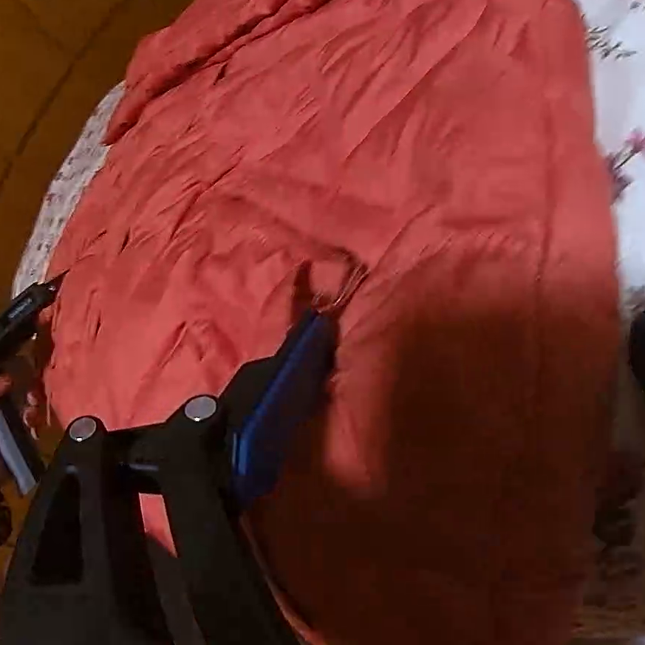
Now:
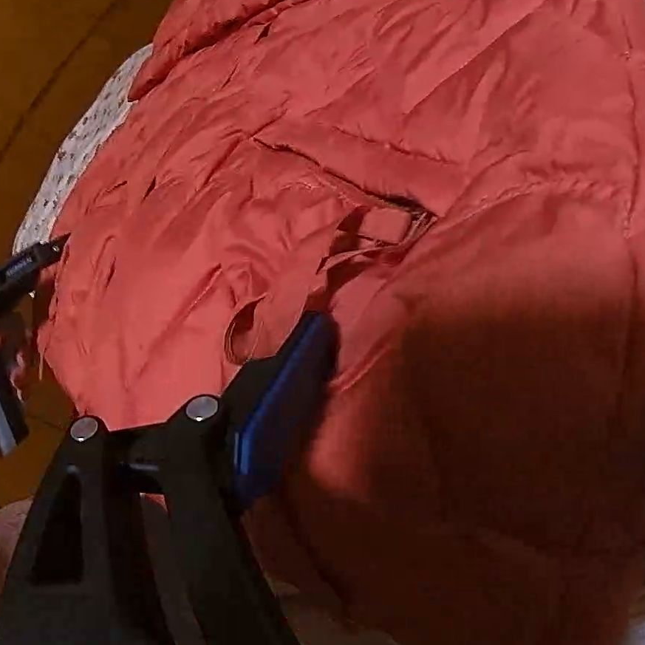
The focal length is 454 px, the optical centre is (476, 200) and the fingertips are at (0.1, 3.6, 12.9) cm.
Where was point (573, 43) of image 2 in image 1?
[497, 76]
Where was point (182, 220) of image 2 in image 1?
[152, 275]
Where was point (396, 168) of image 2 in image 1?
[338, 217]
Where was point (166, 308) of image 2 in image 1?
[144, 363]
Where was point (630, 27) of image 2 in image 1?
[554, 52]
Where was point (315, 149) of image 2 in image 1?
[267, 198]
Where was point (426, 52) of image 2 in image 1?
[362, 92]
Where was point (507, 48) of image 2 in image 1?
[430, 87]
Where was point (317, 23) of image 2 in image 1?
[268, 62]
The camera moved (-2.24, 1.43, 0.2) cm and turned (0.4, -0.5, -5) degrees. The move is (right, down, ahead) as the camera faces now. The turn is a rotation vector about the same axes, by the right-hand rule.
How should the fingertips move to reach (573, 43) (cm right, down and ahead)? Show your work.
Same point in image 1: (497, 76)
Lens distortion: too large to triangulate
Depth: about 14.9 cm
Right of the camera: about 3.4 cm
Down from the camera: about -5.5 cm
From the fingertips = (right, down, depth) - fingertips = (3.4, -5.5, 14.9) - (0.1, 3.6, 12.9) = (3.3, -9.1, 2.0) cm
If I closed now, would that point be between the fingertips? no
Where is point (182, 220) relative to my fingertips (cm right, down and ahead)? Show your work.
Same point in image 1: (152, 275)
Lens distortion: too large to triangulate
Depth: about 16.6 cm
Right of the camera: about -12.7 cm
Down from the camera: about 0.8 cm
From the fingertips = (right, down, depth) - fingertips = (-12.7, 0.8, 16.6) - (0.1, 3.6, 12.9) = (-12.8, -2.8, 3.7) cm
If I closed now, would that point be between the fingertips? no
